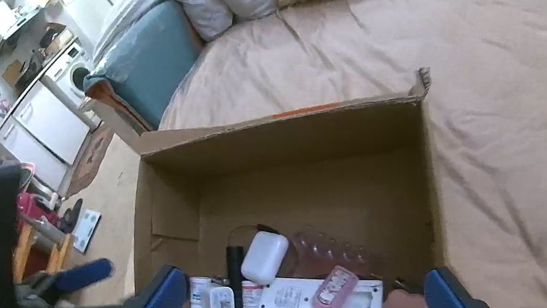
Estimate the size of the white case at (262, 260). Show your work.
Real size ~ 5.5 cm
Edges: (253, 282), (275, 232)
Size in pixels = sqrt((275 - 253)**2 + (282 - 232)**2) = 55 px
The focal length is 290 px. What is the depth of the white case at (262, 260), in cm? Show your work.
Depth = focal length * real size / size in pixels = 290 * 5.5 / 55 = 29.0 cm
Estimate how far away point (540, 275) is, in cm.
20.5
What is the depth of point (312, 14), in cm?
72.9
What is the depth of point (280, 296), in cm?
26.9
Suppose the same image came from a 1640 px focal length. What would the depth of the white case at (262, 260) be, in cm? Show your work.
Depth = focal length * real size / size in pixels = 1640 * 5.5 / 55 = 164.0 cm
